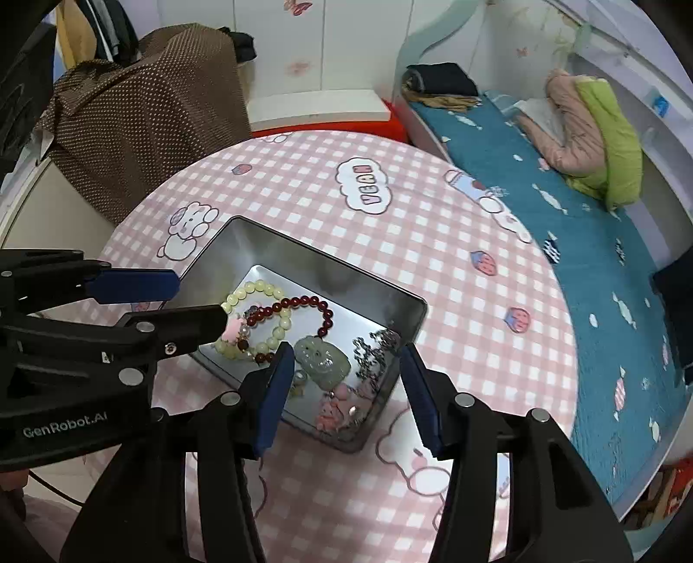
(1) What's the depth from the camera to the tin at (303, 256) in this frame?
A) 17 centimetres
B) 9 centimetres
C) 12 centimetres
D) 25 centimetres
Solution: A
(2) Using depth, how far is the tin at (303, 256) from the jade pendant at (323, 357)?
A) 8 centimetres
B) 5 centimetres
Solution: A
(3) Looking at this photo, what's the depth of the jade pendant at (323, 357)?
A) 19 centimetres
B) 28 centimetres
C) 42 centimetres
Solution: A
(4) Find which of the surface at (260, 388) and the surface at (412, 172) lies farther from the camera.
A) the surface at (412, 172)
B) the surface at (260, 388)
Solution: A
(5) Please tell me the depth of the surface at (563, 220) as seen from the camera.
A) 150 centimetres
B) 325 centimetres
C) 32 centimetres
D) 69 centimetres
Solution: D
